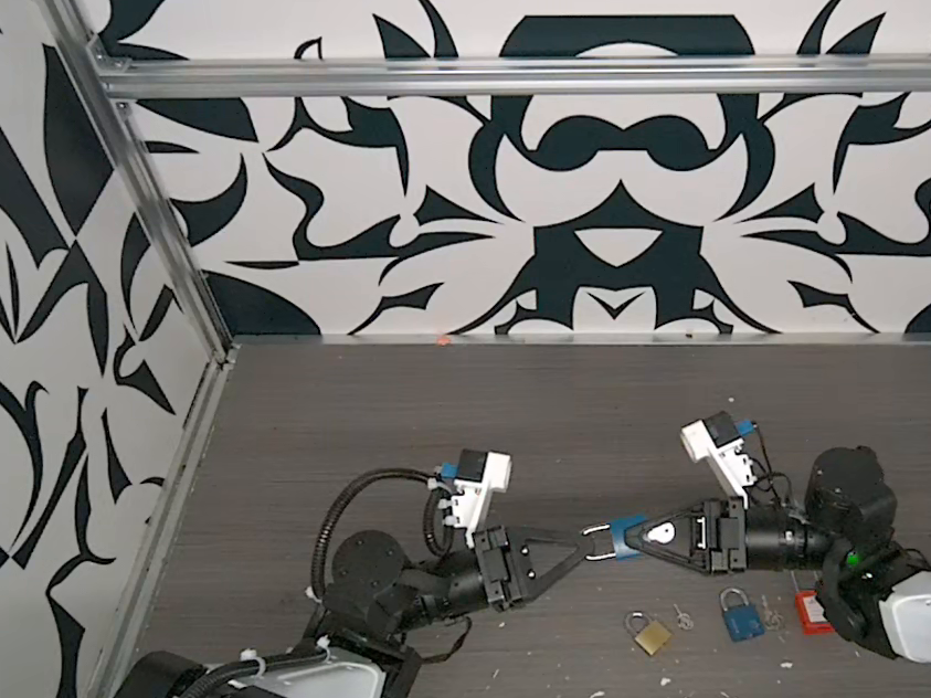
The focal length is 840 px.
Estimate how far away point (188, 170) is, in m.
1.06
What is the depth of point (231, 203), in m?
1.11
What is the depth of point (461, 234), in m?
1.14
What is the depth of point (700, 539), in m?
0.74
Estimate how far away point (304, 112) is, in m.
1.01
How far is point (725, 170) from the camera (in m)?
1.08
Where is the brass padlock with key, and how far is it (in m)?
(649, 635), 0.947 m
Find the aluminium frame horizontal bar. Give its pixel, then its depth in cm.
(641, 76), 95.7 cm
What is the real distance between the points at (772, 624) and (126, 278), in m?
0.89
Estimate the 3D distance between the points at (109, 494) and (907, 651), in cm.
90.5
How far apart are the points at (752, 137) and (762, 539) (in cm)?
56.3
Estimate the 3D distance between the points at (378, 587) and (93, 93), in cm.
71.2
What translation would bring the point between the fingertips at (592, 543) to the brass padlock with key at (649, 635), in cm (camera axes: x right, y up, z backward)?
6.8, -13.0, -19.0
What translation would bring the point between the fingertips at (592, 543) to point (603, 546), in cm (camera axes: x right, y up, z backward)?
1.0, -0.2, 0.2
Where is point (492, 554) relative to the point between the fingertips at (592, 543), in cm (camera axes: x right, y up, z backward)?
-8.6, -0.2, 5.2
